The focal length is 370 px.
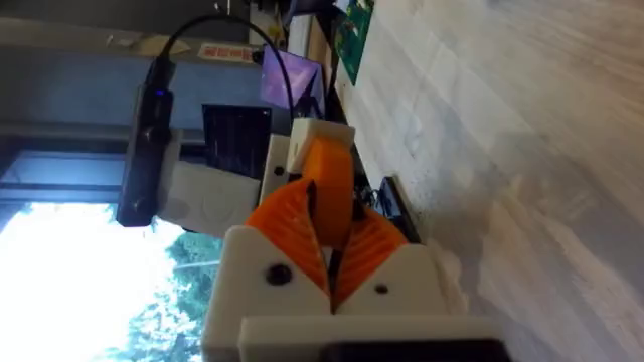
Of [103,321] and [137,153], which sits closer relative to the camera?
[137,153]

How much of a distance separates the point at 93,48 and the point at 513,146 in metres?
3.22

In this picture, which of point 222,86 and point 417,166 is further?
point 222,86

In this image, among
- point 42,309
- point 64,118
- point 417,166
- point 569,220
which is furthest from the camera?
point 64,118

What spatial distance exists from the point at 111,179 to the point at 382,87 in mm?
3161

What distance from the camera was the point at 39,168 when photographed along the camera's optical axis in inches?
119.88

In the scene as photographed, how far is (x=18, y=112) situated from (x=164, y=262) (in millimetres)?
1631

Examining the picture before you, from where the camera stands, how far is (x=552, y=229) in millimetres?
250

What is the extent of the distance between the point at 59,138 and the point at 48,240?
0.84m

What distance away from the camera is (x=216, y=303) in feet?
0.42

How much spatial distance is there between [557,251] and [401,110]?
0.982 ft

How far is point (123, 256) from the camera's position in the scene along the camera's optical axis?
9.847 ft

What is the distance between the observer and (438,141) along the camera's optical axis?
0.41 metres

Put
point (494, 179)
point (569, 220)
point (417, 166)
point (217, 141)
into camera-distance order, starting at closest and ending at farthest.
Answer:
point (569, 220), point (494, 179), point (417, 166), point (217, 141)

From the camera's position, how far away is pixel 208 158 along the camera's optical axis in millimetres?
2010

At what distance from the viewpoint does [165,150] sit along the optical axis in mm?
326

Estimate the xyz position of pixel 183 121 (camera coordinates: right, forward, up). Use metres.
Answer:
(-1.193, 3.078, 0.454)

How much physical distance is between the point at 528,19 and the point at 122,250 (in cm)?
338.2

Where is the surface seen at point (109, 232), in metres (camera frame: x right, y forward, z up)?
(-1.810, 3.067, -0.479)

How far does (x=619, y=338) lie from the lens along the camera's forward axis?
20.4cm

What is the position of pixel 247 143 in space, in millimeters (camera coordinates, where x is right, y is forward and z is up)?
(-431, 2002, 175)

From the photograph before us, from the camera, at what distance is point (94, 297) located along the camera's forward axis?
2.82 meters

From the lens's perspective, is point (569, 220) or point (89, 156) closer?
point (569, 220)
